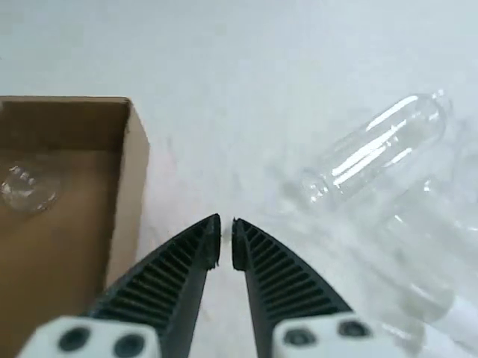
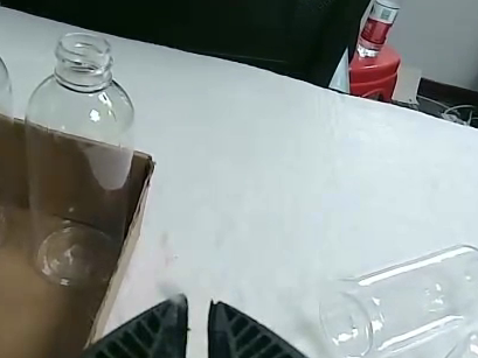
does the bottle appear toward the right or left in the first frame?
right

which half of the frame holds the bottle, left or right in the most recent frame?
left

